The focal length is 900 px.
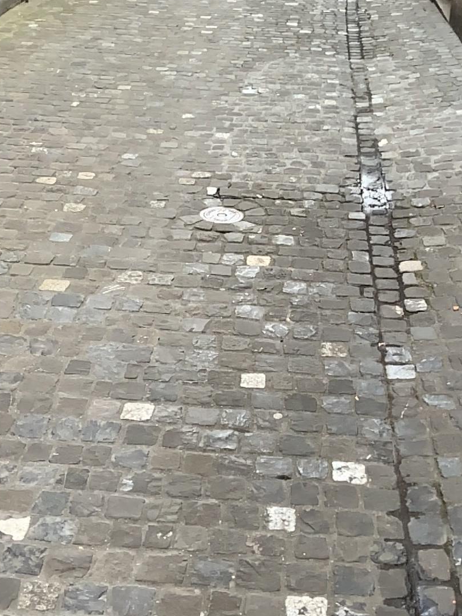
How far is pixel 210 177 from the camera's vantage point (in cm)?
425

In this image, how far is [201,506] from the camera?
229 centimetres

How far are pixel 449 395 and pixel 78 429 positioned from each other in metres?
1.09

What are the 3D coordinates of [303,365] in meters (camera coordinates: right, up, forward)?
(0.23, -0.18, 2.86)

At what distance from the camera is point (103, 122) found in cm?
491

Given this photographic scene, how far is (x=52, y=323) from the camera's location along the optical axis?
3054mm

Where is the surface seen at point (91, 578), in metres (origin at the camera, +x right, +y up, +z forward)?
(-0.32, -0.61, 2.06)

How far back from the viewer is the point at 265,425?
8.48 ft

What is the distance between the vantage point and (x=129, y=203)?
396 cm

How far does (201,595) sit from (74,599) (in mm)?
280

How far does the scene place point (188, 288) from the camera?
130 inches

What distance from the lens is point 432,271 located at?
3402 mm

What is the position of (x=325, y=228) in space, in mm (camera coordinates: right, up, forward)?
(396, 331, 3774)

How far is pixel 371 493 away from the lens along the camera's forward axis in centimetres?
233
